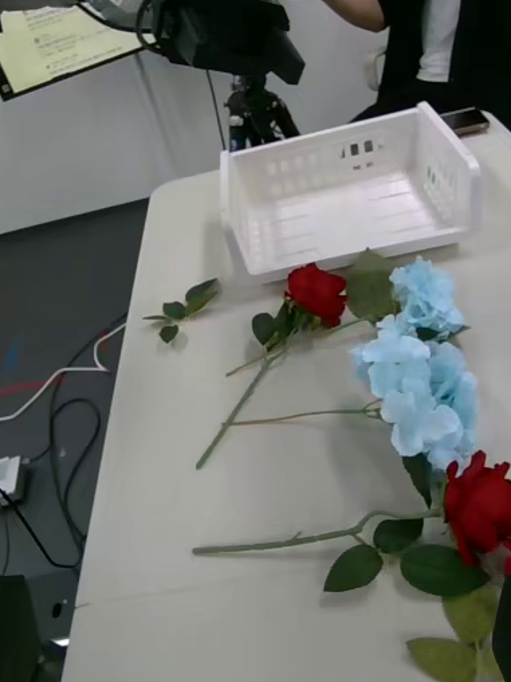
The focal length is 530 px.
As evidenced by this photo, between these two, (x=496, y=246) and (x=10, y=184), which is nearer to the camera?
(x=496, y=246)

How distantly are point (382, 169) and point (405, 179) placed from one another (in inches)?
1.82

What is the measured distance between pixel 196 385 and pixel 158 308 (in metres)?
0.194

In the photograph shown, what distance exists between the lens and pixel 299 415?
63.1 cm

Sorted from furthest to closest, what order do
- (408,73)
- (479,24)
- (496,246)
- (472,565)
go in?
(408,73), (479,24), (496,246), (472,565)

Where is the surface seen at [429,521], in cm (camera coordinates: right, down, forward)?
(16.7, 17.3, 50.8)

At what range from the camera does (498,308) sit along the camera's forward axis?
682 mm

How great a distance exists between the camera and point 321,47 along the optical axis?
2191 mm

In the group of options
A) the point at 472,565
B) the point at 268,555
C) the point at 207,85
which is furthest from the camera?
the point at 207,85

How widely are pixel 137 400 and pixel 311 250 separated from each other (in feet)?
1.185

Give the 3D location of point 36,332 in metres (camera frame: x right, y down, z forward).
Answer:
(-0.905, -0.037, 2.174)

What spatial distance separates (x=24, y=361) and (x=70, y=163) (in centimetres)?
103.1

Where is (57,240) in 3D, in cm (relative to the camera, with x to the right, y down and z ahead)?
(-101.4, -51.2, 267.3)

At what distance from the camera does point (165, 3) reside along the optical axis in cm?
44.9

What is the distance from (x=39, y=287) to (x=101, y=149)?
710mm

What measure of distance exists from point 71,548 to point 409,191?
1238 millimetres

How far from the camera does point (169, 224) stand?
1028 mm

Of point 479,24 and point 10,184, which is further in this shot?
point 10,184

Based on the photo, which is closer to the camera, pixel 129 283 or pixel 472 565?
pixel 472 565

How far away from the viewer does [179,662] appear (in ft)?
1.541

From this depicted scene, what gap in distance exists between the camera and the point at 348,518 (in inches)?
20.76

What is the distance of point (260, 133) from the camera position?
119.6 cm

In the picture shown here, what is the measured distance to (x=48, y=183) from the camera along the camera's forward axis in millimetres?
2568
